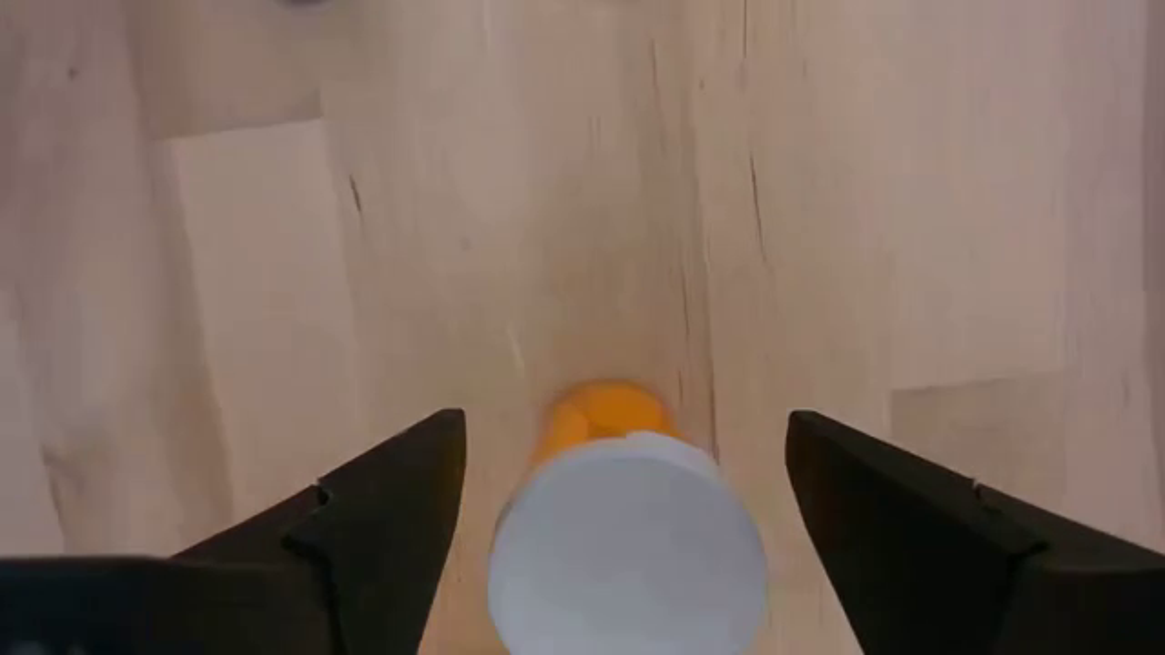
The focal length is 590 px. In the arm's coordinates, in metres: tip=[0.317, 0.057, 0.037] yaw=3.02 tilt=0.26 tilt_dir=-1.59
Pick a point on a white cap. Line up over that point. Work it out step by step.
White cap: at (625, 541)
Going straight down, the gripper lands at: (635, 431)
Offset right in the image ≈ -0.003 m
Offset up in the image ≈ -0.012 m
Image right, in the arm's axes = (cos(yaw), sin(yaw)) = (cos(3.02), sin(3.02)) = (-0.993, 0.121)
Image up, in the arm's axes = (-sin(yaw), cos(yaw)) = (-0.121, -0.993)
Move = offset right · image right + offset up · image up = -0.003 · (-0.993, 0.121) + (-0.012) · (-0.121, -0.993) = (0.004, 0.012) m
Target = tip + move = (0.317, 0.057) + (0.004, 0.012) = (0.321, 0.069) m
Length of the move = √(0.004² + 0.012²) = 0.013 m
Lined up to begin with (within 0.02 m)? 0.013 < 0.02, so yes
